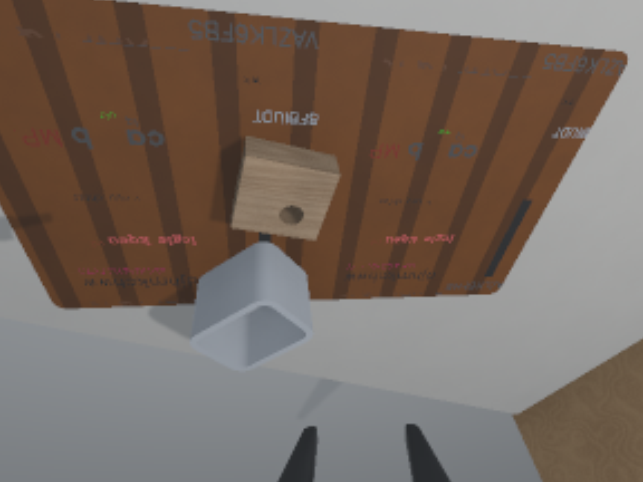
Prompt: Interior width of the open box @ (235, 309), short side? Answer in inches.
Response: 3

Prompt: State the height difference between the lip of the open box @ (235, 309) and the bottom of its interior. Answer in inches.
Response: 3

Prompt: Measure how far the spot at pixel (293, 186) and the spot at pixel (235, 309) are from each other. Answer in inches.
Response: 5

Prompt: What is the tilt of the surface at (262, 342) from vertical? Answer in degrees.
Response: 0

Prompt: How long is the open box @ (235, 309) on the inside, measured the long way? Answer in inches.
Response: 3

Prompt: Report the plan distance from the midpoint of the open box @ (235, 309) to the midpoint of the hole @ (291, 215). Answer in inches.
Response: 5

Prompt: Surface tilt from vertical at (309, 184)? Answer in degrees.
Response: 90

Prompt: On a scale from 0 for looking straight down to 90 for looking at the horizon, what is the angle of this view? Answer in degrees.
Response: 43

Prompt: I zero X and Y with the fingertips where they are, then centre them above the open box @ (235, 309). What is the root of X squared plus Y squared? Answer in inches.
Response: 9

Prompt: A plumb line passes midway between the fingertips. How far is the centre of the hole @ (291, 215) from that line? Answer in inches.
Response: 5

